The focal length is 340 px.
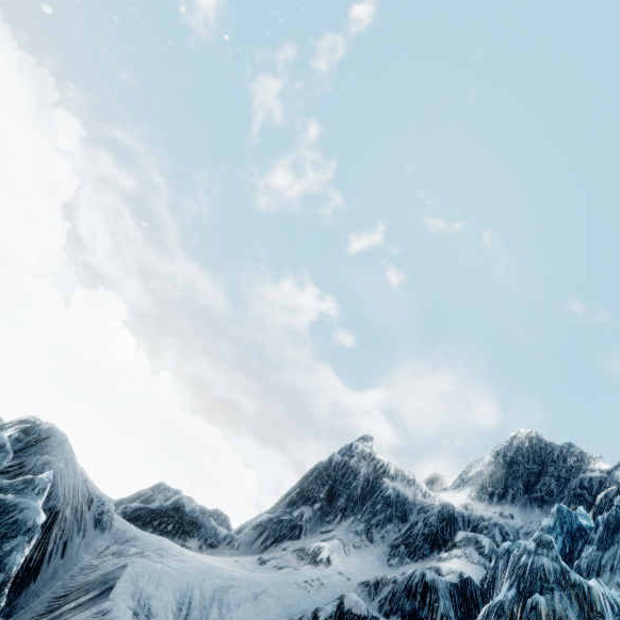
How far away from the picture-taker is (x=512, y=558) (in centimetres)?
1178

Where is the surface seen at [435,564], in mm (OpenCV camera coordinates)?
(5574, 11300, 14533)

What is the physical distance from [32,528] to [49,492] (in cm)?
196

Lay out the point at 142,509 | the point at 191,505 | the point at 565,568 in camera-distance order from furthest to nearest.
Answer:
1. the point at 191,505
2. the point at 142,509
3. the point at 565,568

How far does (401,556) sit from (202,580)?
10.9 m

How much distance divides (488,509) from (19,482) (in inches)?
1020

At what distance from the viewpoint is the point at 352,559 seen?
52.2 feet

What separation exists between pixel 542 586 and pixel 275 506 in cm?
1755

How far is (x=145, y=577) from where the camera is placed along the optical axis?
7.62 meters

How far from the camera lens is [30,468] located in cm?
711

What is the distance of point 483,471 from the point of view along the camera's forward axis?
2643cm

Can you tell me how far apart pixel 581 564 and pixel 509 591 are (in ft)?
16.8

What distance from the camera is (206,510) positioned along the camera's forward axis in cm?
3965

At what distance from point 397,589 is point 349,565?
4752 mm

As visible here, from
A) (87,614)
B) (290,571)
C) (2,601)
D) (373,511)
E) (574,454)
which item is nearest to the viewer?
(2,601)

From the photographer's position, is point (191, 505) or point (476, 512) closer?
point (191, 505)

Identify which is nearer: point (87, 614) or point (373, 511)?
point (87, 614)

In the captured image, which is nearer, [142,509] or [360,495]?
[142,509]

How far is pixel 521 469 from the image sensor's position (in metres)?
25.9

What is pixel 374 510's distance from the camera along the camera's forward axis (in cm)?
2037

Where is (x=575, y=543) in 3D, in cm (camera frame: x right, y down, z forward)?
(969, 856, 1178)

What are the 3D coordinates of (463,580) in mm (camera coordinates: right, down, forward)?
(5635, 9885, 11911)

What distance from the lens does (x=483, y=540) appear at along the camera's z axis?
15.5 metres
